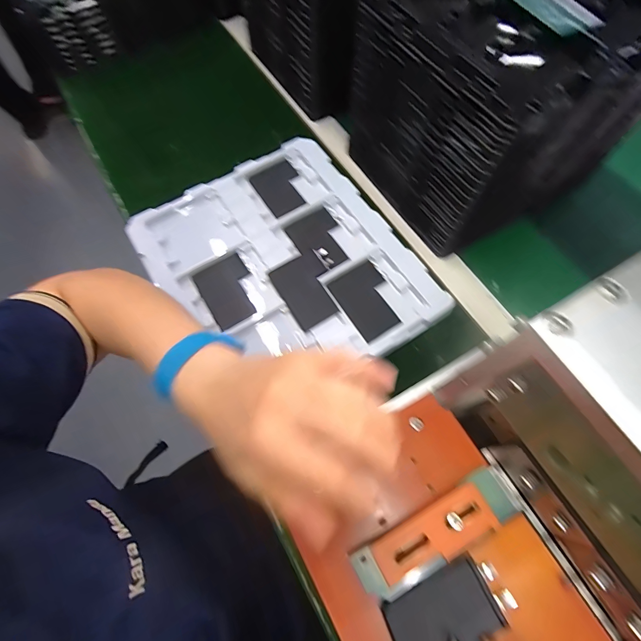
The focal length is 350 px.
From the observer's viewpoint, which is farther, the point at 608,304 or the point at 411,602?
the point at 411,602

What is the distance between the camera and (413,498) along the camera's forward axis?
0.24 meters

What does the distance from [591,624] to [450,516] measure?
0.334ft

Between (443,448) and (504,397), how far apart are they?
83mm

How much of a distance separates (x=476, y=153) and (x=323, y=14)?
0.862 feet

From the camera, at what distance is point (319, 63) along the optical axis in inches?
18.11

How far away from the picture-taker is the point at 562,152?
0.37 metres

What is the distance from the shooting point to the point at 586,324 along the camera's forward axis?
14.0 cm

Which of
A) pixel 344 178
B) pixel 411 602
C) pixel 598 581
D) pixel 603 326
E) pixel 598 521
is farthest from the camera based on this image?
pixel 344 178

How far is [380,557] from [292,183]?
0.43 meters

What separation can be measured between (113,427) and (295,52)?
582mm

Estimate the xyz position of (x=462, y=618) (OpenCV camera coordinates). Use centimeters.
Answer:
(8.5, 17.7, 20.7)

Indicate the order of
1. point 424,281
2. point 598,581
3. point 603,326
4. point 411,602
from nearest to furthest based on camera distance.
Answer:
point 603,326 → point 598,581 → point 411,602 → point 424,281

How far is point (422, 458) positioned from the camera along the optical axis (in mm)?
249

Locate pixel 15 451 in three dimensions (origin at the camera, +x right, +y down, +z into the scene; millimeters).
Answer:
(-199, 86, 227)

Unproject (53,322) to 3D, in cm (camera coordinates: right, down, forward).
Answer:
(-22.2, 0.2, 29.0)

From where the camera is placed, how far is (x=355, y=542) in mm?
225

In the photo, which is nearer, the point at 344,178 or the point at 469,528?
the point at 469,528

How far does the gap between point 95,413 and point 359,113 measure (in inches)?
19.54

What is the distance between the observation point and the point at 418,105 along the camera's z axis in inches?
13.80

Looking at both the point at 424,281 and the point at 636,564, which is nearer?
the point at 636,564

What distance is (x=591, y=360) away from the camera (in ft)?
0.44

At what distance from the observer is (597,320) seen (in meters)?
0.14
